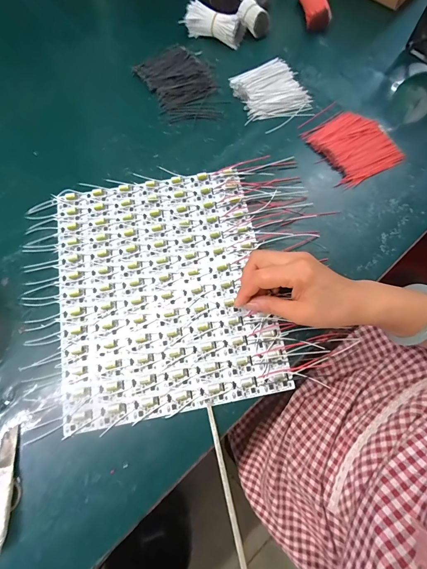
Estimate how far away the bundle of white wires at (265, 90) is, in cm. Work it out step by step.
Edges: (245, 125), (310, 96)
True size ≈ 10.6 cm
Apparent size = √((310 - 245)² + (125 - 96)²) = 71 px
Focal length ≈ 300 px
Depth = focal length · true size / apparent size = 300 · 10.6 / 71 = 44.8 cm
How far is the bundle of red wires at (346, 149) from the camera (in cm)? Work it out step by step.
Edges: (331, 118), (376, 174)
True size ≈ 9.9 cm
Apparent size = √((376 - 331)² + (174 - 118)²) = 72 px
Depth = focal length · true size / apparent size = 300 · 9.9 / 72 = 41.2 cm
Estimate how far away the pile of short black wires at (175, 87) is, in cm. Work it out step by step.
Edges: (162, 52), (215, 119)
True size ≈ 12.9 cm
Apparent size = √((215 - 162)² + (119 - 52)²) = 85 px
Depth = focal length · true size / apparent size = 300 · 12.9 / 85 = 45.5 cm
